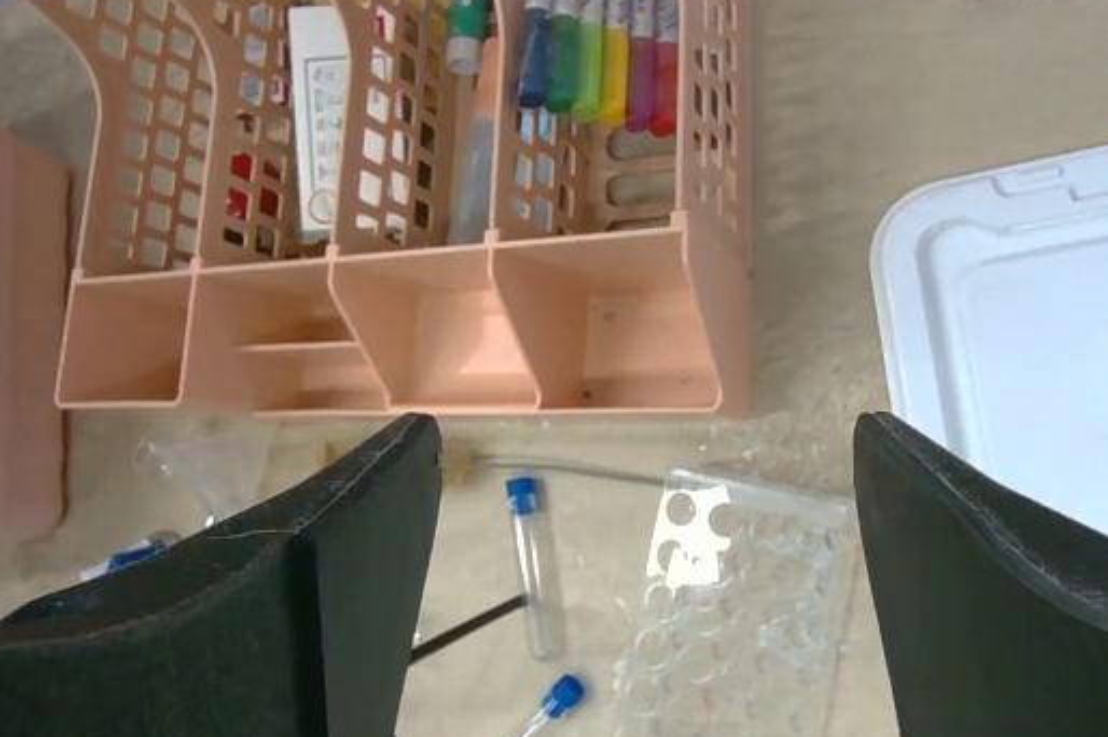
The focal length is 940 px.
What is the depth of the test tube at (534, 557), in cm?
42.6
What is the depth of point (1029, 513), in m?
0.100
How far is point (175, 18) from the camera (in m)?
0.522
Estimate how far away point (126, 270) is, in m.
0.488
